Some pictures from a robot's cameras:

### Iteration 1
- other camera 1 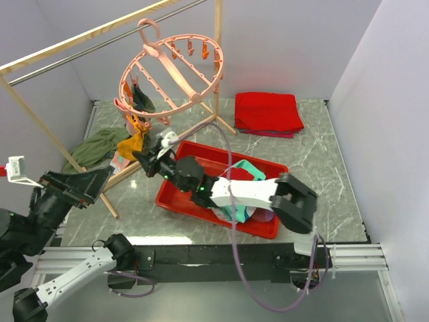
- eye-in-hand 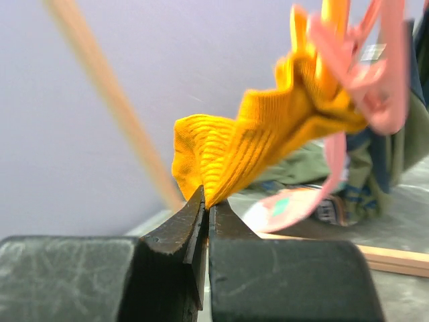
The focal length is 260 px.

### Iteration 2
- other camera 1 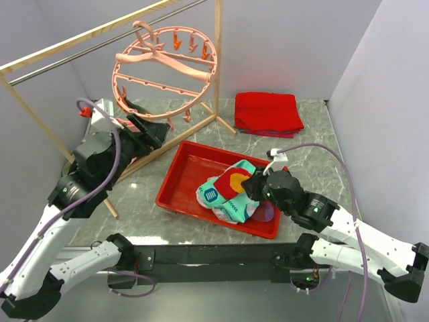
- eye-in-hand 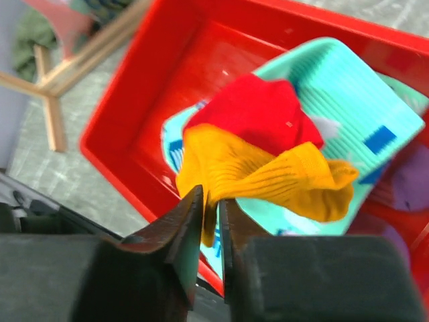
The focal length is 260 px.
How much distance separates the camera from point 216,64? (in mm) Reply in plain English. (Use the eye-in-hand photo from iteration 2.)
The camera is 395 mm from point 216,64.
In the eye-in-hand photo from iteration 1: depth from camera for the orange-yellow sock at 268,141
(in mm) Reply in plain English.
It's roughly 126 mm from the lens.
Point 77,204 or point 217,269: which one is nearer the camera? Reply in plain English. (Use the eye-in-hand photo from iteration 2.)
Pretty sure it's point 217,269.
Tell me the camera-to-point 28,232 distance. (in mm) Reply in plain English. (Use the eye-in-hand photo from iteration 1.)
Around 463 mm.
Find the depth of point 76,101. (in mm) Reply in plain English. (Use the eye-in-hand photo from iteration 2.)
Depth: 538 mm.
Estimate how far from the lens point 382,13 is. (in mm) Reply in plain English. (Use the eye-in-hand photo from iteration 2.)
That's 305 mm.
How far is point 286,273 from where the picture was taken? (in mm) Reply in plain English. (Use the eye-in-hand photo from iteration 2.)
31 mm.
